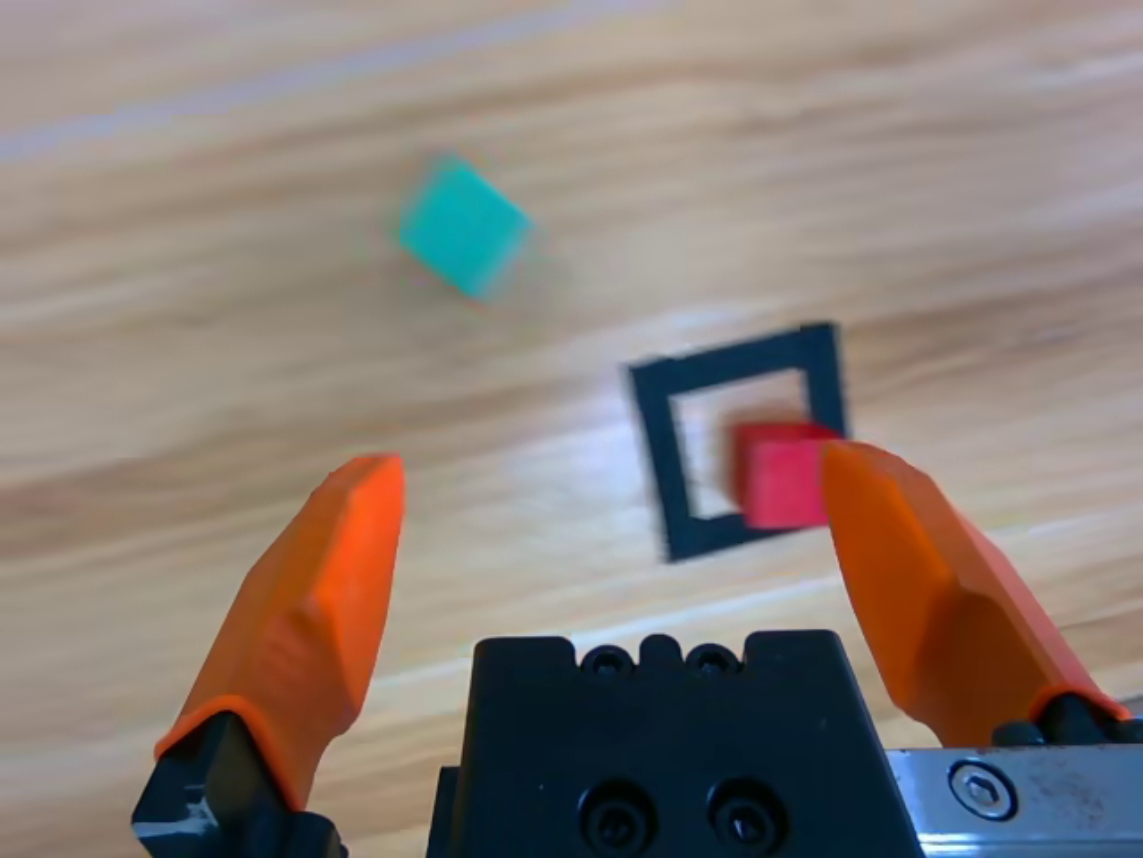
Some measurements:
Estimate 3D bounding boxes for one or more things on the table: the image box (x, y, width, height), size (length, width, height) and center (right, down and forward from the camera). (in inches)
- red cube: [732, 424, 106, 105]; [1.8, 1.5, 1.8]; [3.7, 0.7, 12.8] in

